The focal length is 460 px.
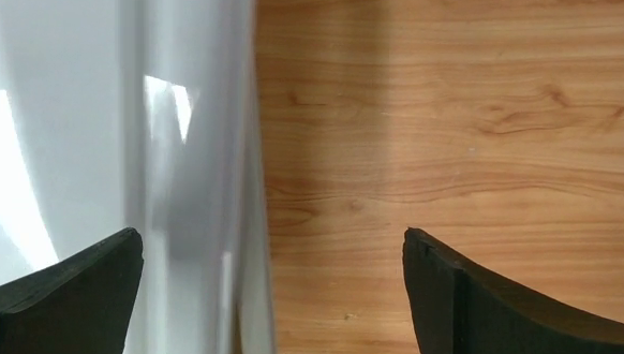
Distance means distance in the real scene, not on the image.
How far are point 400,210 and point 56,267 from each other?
0.242 metres

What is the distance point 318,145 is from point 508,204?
5.16 inches

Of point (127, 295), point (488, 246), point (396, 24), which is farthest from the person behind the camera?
point (488, 246)

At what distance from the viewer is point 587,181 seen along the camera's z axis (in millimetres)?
302

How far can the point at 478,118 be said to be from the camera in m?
0.293

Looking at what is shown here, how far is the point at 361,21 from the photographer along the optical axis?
27.9 cm

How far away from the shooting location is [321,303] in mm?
341

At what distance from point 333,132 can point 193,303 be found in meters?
0.162

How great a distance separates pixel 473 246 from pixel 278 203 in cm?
13.7

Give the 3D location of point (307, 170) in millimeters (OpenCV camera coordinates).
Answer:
(-4, -5, 309)

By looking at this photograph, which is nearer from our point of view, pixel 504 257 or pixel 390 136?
pixel 390 136

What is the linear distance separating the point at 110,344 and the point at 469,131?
0.244 metres

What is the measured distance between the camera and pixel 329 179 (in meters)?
0.310

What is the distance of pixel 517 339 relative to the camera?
76mm

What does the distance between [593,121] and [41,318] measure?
0.310 meters

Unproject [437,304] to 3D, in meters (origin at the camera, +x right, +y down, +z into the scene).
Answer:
(0.031, 0.031, 0.115)

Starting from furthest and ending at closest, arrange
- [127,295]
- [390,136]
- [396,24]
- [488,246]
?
[488,246] → [390,136] → [396,24] → [127,295]

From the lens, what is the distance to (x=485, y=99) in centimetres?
28.9

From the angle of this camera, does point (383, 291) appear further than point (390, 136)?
Yes

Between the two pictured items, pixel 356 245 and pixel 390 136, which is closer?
pixel 390 136

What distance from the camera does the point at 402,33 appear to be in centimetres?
28.0

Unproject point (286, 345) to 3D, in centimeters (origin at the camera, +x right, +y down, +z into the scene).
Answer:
(-2.0, 13.0, 35.4)

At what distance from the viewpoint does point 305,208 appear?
0.318 meters
